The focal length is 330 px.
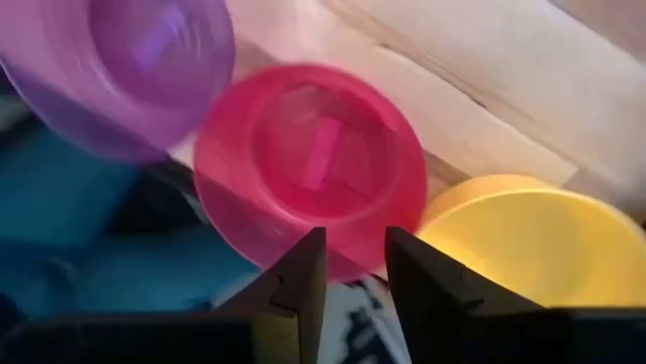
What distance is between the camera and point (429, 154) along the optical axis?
19.9 centimetres

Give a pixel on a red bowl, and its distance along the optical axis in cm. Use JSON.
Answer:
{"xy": [308, 163], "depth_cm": 20.9}

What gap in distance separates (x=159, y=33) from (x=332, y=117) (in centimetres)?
11.4

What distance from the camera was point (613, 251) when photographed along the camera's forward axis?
0.171 m

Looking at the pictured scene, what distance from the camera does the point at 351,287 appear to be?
0.248 metres

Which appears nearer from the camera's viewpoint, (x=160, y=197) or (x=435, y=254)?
(x=435, y=254)

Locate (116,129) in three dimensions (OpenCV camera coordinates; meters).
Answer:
(-0.136, -0.034, 0.206)

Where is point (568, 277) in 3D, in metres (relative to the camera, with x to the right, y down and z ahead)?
(0.145, 0.057, 0.197)

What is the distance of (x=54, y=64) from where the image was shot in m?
0.215

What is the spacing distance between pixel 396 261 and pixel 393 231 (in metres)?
0.012

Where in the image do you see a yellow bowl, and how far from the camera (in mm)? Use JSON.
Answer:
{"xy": [535, 243], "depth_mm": 198}

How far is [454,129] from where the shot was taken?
191mm

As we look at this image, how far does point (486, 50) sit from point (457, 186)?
0.078 meters

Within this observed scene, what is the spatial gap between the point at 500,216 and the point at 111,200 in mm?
275

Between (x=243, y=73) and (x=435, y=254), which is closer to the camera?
(x=435, y=254)

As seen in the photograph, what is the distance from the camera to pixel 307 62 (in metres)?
0.188

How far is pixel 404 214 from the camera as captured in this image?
0.210 meters

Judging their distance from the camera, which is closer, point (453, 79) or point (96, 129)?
point (453, 79)

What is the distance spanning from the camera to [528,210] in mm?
188

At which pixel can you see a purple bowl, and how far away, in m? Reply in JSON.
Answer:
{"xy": [126, 71], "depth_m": 0.206}
